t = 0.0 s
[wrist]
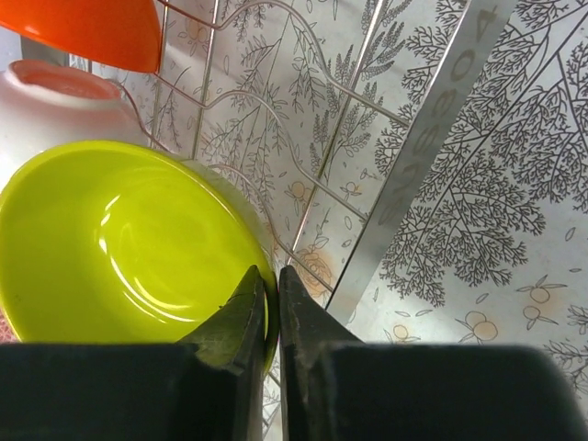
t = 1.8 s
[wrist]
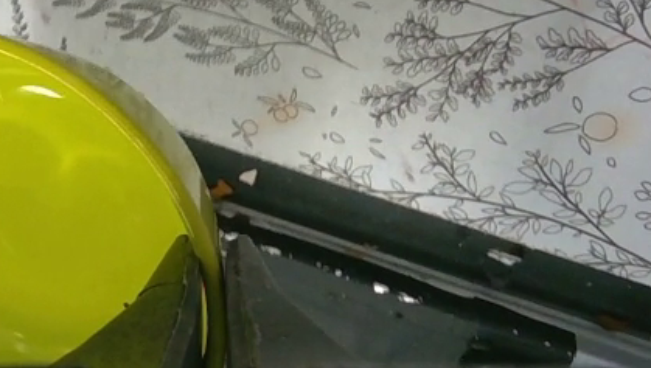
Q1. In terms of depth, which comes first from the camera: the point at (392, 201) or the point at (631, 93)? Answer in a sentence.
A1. It's the point at (631, 93).

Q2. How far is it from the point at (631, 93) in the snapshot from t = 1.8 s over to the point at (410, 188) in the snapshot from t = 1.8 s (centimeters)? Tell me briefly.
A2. Close to 6.9 cm.

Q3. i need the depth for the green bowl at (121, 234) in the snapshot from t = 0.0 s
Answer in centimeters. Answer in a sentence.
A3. I'd estimate 17.3 cm.

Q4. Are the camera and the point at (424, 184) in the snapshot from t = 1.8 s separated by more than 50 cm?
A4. no

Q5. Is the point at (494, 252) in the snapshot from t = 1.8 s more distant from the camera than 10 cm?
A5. yes

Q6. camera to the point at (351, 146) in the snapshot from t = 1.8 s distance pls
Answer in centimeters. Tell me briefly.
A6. About 22.9 cm from the camera.

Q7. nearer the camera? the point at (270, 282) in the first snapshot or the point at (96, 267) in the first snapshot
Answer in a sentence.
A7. The nearer one is the point at (270, 282) in the first snapshot.

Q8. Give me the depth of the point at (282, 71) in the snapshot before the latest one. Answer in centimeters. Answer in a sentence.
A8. That's 22.2 cm.

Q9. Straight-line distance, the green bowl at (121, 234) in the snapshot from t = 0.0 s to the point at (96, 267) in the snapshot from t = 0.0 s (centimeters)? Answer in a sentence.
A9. They're about 2.0 cm apart.

